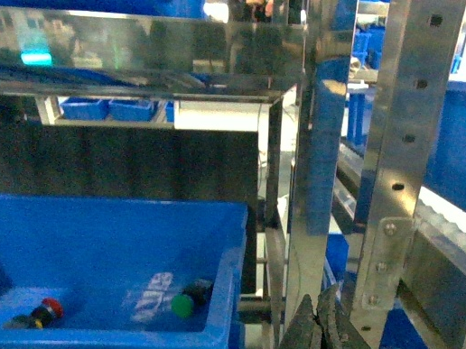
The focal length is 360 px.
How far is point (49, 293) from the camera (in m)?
0.59
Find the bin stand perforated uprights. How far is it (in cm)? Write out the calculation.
Position in the image: (404, 162)
Endpoints: (364, 163), (424, 176)
Apparent span = sqrt((424 - 364)**2 + (176 - 163)**2) = 61 px
Actual span ~ 5.9 cm
Depth = focal length * actual span / apparent span = 360 * 5.9 / 61 = 34.8 cm
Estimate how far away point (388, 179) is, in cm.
34.9
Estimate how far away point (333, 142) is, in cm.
31.6
